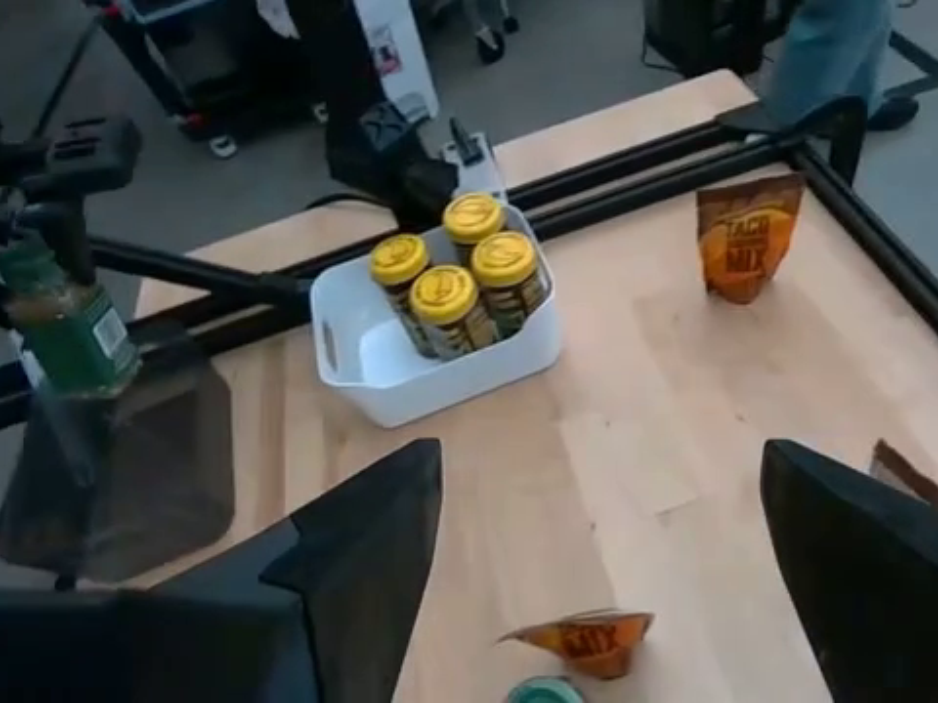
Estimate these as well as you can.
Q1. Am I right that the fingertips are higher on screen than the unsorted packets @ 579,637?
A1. yes

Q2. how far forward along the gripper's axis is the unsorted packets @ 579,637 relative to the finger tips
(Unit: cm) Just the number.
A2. 18.3

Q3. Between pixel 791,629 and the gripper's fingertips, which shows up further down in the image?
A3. pixel 791,629

